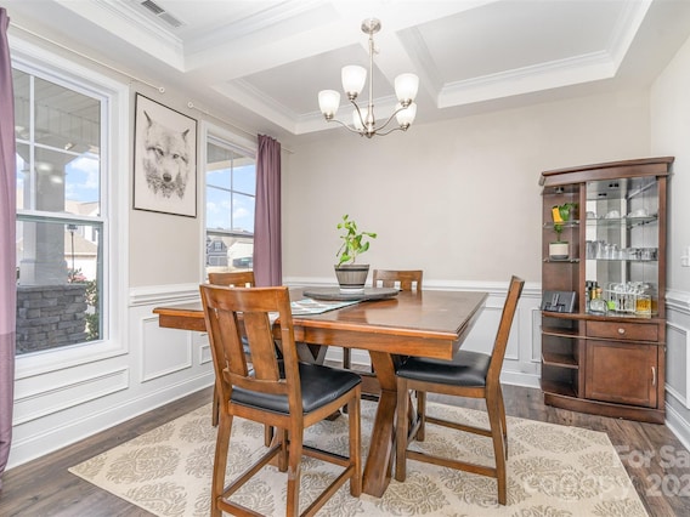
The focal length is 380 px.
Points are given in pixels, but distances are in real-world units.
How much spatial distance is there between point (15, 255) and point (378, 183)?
3.02m

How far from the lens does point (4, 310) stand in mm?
1935

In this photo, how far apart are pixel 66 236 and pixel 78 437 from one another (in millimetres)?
1268

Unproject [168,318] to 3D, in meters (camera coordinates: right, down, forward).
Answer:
(-0.87, 0.30, 1.89)

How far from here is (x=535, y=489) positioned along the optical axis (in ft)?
5.96

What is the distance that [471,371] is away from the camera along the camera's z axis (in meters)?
1.77

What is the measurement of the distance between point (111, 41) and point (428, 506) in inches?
124

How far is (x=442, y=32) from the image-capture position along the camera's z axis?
8.40 feet

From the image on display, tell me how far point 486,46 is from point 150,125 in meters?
2.55

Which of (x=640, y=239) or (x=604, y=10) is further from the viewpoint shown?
(x=640, y=239)

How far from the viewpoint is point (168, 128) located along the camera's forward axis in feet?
9.94

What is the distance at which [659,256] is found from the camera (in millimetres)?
2567

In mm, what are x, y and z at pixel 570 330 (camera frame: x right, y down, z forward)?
(1841, 590, 3083)

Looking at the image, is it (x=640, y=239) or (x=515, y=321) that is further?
(x=515, y=321)

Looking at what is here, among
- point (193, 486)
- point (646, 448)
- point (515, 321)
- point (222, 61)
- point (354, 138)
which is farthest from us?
point (354, 138)

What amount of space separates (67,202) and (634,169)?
3797 millimetres

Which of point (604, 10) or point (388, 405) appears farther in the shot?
point (604, 10)

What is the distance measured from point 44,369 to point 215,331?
1.46m

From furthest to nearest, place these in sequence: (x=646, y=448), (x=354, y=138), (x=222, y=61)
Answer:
(x=354, y=138), (x=222, y=61), (x=646, y=448)

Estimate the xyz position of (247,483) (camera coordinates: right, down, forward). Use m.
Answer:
(-0.48, 1.11, 1.89)

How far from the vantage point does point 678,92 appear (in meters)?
2.47

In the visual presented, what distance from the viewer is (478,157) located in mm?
3585

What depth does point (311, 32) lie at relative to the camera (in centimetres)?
233
